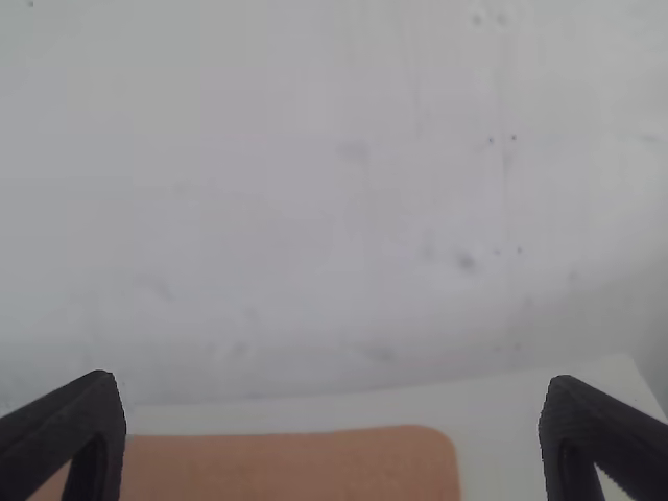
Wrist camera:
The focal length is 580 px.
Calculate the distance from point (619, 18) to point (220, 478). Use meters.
About 0.723 meters.
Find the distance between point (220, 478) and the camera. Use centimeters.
About 40.8 centimeters.
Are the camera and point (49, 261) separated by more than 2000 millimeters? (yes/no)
No.
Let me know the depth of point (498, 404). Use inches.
About 18.8 inches.
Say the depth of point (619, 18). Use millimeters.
About 627 millimeters.
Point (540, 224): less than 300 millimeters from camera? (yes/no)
No.
